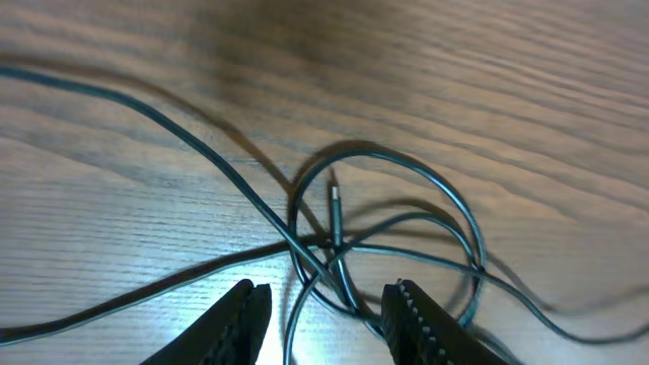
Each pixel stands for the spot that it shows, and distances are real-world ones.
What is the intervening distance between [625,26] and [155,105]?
11.16 inches

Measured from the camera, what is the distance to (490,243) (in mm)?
214

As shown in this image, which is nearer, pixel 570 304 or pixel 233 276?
pixel 233 276

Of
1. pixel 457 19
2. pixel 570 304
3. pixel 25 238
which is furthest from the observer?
pixel 570 304

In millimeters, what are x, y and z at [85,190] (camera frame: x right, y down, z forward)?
(-113, 3, 152)

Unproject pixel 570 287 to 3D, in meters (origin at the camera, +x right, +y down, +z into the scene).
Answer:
(0.179, 0.077, 0.239)

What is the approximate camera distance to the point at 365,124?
0.179 meters

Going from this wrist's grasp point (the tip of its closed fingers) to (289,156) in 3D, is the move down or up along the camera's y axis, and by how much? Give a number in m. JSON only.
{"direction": "up", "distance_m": 0.047}

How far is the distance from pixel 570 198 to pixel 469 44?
130 mm

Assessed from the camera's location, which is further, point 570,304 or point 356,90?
point 570,304

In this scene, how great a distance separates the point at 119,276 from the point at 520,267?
9.64 inches

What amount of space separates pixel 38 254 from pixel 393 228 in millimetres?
180

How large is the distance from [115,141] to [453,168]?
181mm

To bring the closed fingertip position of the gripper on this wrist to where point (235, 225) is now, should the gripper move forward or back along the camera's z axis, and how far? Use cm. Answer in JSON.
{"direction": "forward", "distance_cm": 7.7}

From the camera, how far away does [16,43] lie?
0.447 ft

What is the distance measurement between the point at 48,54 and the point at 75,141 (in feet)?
0.123

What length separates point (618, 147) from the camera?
226mm

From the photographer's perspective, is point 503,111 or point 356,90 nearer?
point 356,90

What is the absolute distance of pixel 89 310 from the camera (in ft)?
0.532

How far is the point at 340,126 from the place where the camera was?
17.6 cm

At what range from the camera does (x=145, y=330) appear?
171mm

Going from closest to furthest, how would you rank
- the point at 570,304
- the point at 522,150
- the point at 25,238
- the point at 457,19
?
the point at 25,238, the point at 457,19, the point at 522,150, the point at 570,304

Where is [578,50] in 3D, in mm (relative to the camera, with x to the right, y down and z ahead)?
(157, -83, 204)

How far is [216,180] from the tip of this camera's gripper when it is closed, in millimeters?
96

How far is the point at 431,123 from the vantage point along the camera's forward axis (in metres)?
0.188

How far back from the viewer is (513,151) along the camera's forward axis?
206mm

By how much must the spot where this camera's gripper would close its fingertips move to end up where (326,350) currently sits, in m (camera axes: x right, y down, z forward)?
(0.000, 0.068, 0.104)
